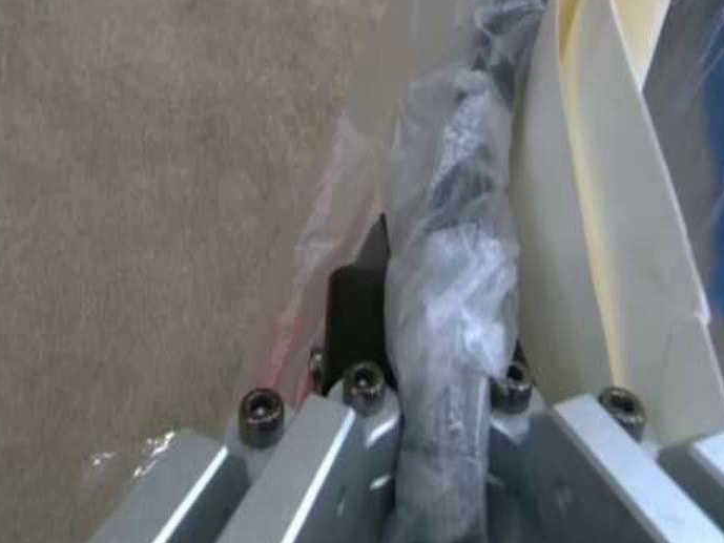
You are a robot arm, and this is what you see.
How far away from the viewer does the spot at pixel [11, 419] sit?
Looking through the camera, the spot at pixel [11, 419] is about 15.1 in away.
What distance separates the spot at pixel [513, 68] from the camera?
The distance between the lens and the spot at pixel [513, 68] is 5.6 in.
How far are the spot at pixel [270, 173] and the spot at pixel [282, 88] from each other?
Measured point to point, the spot at pixel [270, 173] and the spot at pixel [282, 88] are 3.7 in apart.
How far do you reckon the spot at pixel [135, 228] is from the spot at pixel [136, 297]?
The straight-line distance between the spot at pixel [135, 228] and the spot at pixel [136, 297] is 2.0 in.
